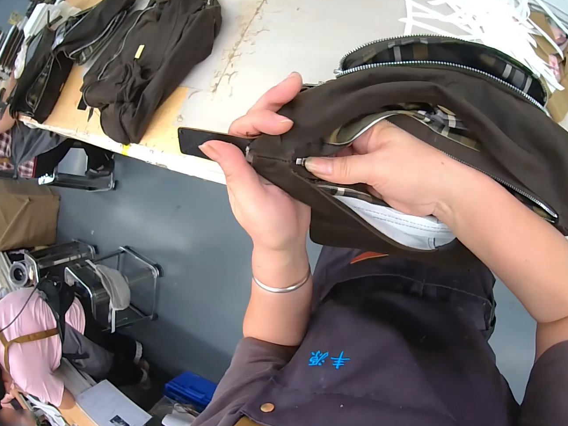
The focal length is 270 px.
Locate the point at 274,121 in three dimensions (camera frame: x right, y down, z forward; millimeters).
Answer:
(-7, -57, 162)

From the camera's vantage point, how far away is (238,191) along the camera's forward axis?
18.3cm

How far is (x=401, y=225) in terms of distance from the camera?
0.225 meters

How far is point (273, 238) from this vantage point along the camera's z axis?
0.199 m

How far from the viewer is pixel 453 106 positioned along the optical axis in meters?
0.157

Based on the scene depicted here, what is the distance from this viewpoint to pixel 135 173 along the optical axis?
140.9 centimetres

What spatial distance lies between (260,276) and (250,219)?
7.7 cm

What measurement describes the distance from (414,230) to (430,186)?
73 millimetres

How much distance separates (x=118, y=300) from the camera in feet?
3.464

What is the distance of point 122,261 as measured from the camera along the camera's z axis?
1453mm

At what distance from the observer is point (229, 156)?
0.576 ft

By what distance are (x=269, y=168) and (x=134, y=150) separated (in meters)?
0.375

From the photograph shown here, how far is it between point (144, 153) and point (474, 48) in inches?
19.23

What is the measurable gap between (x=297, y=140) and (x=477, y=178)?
130mm

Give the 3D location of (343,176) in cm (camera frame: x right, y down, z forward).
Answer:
(4.2, -2.6, 18.9)

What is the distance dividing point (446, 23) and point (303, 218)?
1.217ft

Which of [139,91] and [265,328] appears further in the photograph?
[139,91]

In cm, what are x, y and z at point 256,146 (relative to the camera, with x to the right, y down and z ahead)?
(-1.9, -4.5, 17.8)

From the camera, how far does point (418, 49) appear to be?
18.8 centimetres
